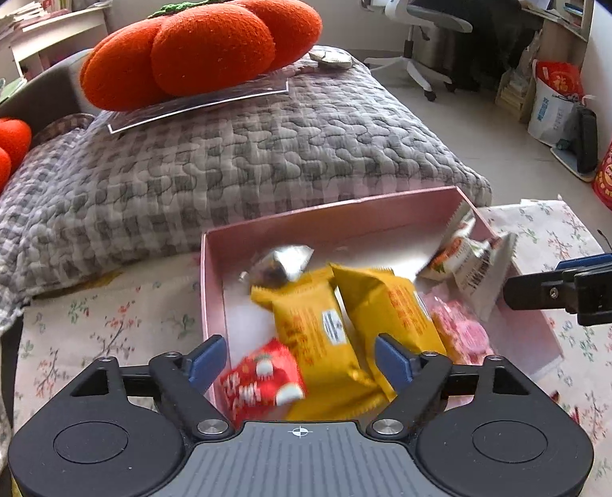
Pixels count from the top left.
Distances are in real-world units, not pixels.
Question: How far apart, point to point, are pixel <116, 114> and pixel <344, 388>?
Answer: 16.2 in

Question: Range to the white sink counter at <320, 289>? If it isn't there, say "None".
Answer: None

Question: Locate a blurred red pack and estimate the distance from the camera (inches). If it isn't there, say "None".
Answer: <260, 381>, 6.5 in

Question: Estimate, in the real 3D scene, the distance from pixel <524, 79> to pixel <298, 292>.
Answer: 72.1 in

